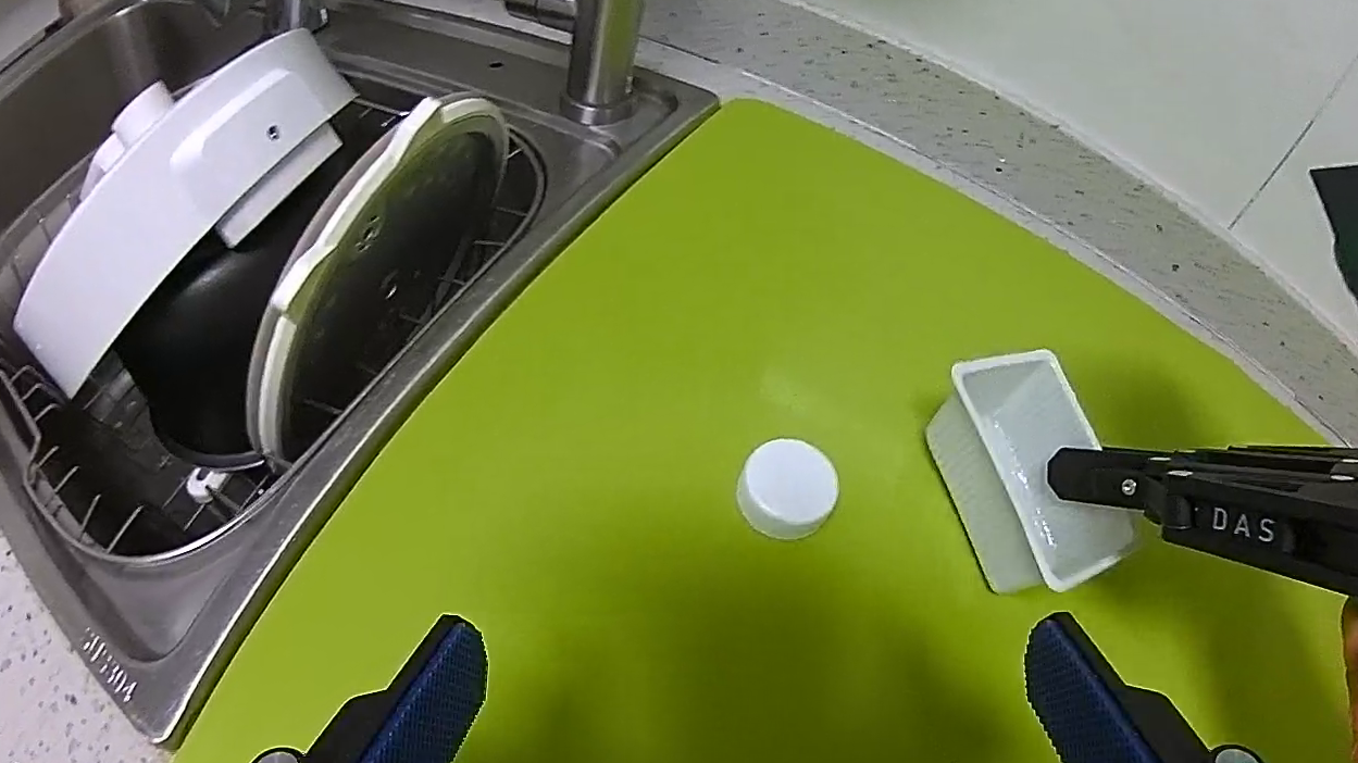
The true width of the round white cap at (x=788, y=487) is 0.031 m.
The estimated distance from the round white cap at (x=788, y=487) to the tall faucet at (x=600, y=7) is 0.245 m.
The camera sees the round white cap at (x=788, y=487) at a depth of 0.211 m.
